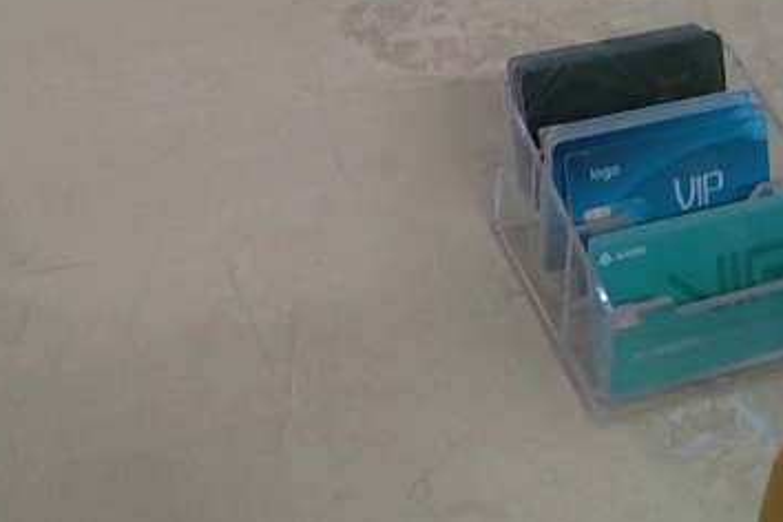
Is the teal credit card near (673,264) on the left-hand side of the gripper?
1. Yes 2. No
2
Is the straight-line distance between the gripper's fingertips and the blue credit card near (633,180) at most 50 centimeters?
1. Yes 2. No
1
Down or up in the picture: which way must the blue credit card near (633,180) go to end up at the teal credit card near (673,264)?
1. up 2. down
2
